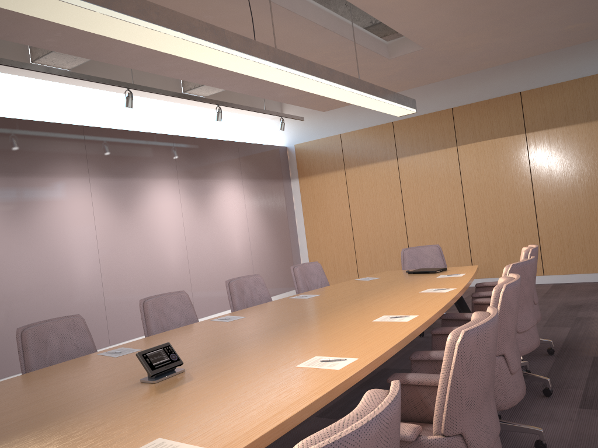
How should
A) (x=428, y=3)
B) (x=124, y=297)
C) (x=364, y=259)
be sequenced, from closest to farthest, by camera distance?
(x=428, y=3) < (x=124, y=297) < (x=364, y=259)

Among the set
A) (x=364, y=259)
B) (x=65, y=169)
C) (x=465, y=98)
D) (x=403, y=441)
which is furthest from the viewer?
(x=364, y=259)

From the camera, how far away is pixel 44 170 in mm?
6284

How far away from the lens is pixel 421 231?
9.17m

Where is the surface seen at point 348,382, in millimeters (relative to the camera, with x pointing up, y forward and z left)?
(-626, 2043, -197)

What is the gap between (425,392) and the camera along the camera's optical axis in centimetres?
234

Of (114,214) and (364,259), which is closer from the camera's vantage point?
(114,214)

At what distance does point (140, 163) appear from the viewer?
750cm

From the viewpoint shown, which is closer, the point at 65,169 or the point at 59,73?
the point at 59,73

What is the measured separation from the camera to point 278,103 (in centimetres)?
1061

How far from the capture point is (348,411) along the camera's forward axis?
12.3 feet

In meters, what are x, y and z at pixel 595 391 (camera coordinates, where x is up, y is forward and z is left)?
(-1.14, 3.53, -2.02)

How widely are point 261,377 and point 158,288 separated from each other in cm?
565

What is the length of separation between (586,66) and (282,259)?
600 centimetres

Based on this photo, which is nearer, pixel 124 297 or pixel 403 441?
pixel 403 441

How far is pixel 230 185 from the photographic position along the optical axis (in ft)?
29.8

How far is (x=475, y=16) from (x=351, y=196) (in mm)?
5347

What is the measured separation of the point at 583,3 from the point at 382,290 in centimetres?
328

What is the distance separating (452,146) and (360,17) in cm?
315

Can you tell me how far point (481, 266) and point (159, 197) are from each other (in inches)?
210

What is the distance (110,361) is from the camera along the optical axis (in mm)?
2886

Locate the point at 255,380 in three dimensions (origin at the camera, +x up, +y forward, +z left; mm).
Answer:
(-657, 2177, 183)

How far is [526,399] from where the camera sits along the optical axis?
3549mm
